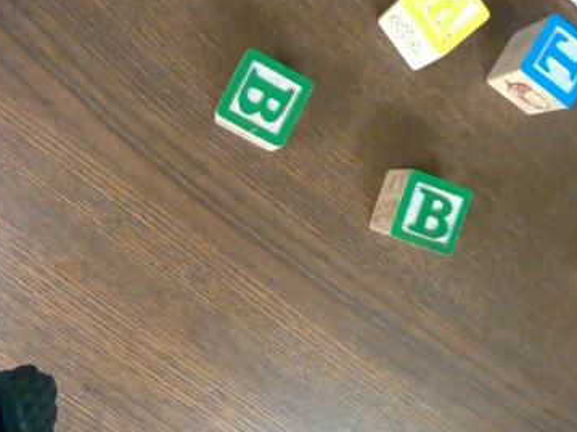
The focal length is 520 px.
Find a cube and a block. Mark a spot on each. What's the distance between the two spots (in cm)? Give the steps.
Cube: at (420, 209), depth ≈ 22.0 cm
Block: at (437, 13), depth ≈ 21.6 cm
Difference across the image ≈ 8.2 cm
Depth difference = 22.0 − 21.6 = 0.4 cm
Distance = √(difference across the image² + depth difference²) = √(8.2² + 0.4²) = 8.2 cm
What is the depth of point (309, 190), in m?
0.241
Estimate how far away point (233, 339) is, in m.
0.239
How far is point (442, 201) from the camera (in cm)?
22.1
